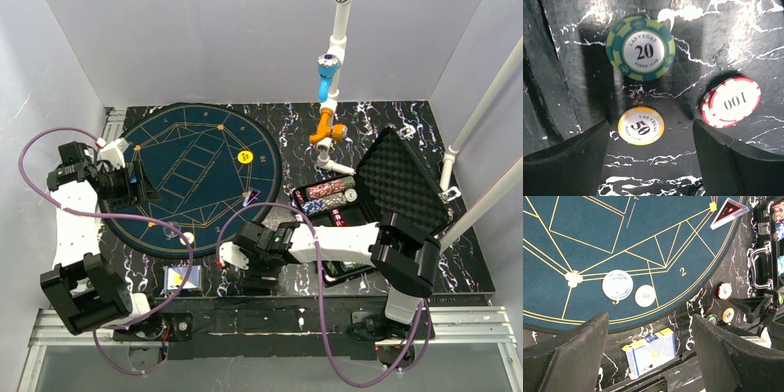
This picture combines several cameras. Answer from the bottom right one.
length (the blue-backed card deck at x=651, y=352): 10.0cm
the blue-backed card deck at x=651, y=352 depth from viewpoint: 34.3cm
distance camera to the white disc at x=617, y=284: 29.2cm
the round blue mat at x=604, y=245 distance to camera: 26.7cm
